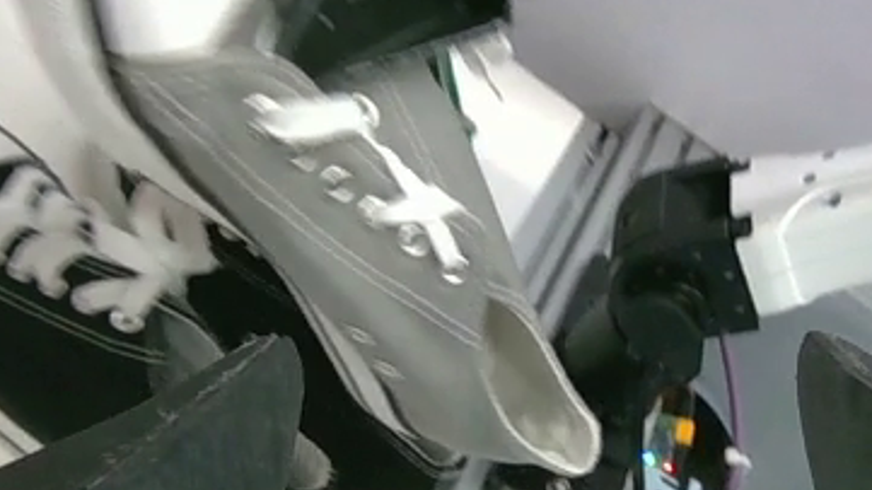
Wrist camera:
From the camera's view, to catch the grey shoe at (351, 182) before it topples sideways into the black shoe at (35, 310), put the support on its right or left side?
Left
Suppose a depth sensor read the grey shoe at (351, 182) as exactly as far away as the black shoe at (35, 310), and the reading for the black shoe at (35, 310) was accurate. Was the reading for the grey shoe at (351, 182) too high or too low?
Too high
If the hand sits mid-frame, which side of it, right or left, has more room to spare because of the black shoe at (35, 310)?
Right
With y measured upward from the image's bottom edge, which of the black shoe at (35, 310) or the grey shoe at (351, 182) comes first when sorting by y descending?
The grey shoe
